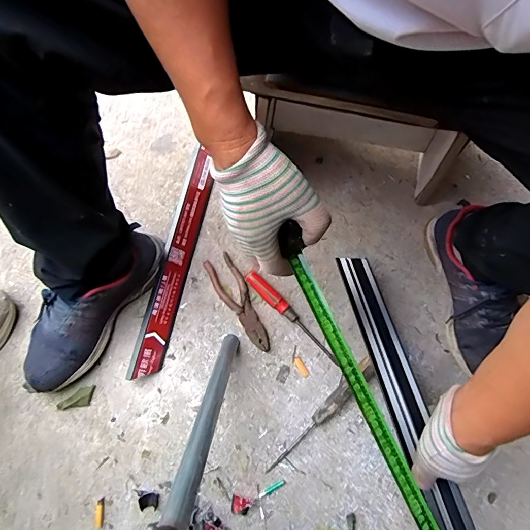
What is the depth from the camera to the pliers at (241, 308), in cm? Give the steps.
Edge pixels: (207, 261), (268, 352)
Physical size parallel to the image plane ~ 17.9 cm
Size in the image = sqrt((268 - 207)**2 + (352 - 261)**2) = 110 px
Focal length ~ 380 px
Distance from the camera = focal length * physical size / size in the image = 380 * 17.9 / 110 = 61.8 cm
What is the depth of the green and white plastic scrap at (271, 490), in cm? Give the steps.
Edge pixels: (258, 497), (285, 481)
Physical size parallel to the image plane ~ 4.5 cm
Size in the image = sqrt((285 - 258)**2 + (497 - 481)**2) = 31 px
Distance from the camera = focal length * physical size / size in the image = 380 * 4.5 / 31 = 55.2 cm
